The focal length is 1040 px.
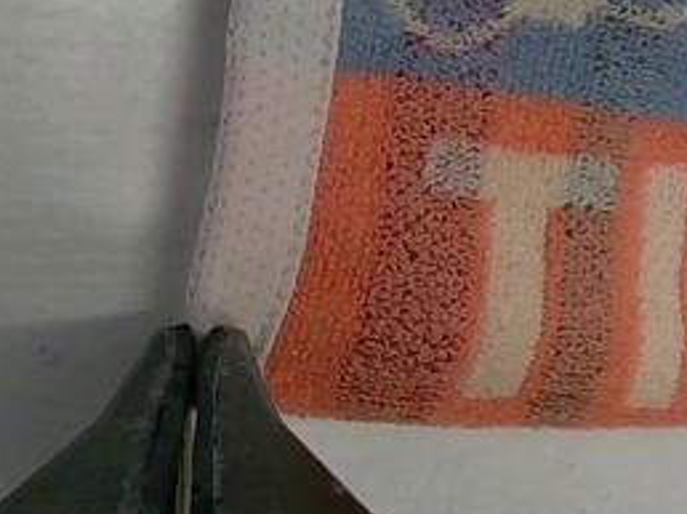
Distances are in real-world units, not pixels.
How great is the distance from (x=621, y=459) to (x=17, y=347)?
0.359 feet

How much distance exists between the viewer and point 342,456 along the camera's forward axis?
166 mm

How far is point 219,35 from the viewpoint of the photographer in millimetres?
146

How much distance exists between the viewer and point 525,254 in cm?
16.1

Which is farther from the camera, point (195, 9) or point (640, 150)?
point (640, 150)

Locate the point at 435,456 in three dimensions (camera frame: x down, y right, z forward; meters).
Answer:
(0.032, 0.015, 0.174)

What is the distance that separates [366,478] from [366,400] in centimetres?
1.9

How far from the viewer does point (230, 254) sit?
14.4 cm

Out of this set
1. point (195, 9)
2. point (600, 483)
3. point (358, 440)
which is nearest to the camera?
point (195, 9)

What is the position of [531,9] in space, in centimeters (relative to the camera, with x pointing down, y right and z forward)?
(-3.7, 2.7, 15.3)

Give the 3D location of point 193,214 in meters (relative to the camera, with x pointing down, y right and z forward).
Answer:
(-0.006, -0.022, 0.151)

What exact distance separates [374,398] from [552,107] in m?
0.051

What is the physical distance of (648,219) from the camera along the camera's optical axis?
0.561 ft

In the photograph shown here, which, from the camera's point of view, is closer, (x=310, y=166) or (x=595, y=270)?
(x=310, y=166)

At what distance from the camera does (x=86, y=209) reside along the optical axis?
14.5 cm

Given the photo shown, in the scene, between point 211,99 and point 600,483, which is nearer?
point 211,99

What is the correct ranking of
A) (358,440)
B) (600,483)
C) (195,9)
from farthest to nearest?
(600,483) > (358,440) > (195,9)

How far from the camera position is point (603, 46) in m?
0.160

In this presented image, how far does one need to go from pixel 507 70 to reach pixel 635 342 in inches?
1.97

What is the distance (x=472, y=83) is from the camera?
15.2 cm

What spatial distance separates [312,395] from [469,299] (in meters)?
0.027

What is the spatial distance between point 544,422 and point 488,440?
0.011m

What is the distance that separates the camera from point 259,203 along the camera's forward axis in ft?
0.472
